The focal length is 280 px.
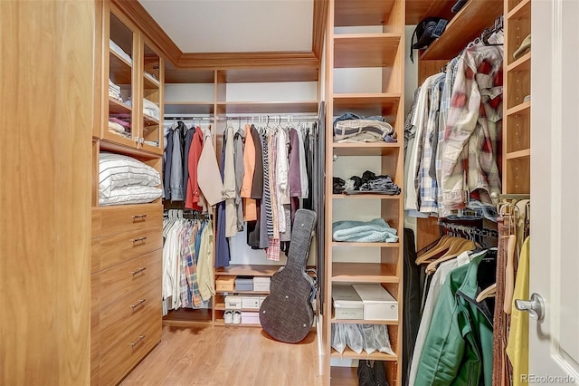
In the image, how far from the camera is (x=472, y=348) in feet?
3.34

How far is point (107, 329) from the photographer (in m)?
1.62

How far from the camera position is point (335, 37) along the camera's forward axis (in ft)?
4.74

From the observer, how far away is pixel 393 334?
5.00 ft

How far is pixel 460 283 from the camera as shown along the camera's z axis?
3.62 feet

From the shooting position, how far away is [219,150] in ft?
8.43

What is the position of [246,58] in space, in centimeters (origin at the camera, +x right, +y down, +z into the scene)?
(-37, -116, 242)

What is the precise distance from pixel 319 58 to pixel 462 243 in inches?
70.0

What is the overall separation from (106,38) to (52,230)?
158 cm

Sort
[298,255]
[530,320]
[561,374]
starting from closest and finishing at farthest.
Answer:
[561,374] → [530,320] → [298,255]

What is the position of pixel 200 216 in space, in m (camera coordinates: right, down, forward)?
(-0.84, 0.22, 2.66)

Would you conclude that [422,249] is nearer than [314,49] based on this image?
Yes

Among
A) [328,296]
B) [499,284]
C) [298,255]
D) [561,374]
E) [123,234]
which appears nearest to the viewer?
[561,374]

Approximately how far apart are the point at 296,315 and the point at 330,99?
1598 mm

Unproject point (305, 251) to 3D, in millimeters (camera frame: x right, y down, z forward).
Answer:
(119, 438, 2109)

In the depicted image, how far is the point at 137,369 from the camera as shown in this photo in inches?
75.4

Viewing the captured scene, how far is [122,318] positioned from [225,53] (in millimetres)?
2152

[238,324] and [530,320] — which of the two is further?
[238,324]

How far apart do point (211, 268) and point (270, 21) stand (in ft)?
6.52

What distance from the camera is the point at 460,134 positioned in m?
1.02

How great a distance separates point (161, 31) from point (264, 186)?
1384 mm

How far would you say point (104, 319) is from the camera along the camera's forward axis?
5.25 ft
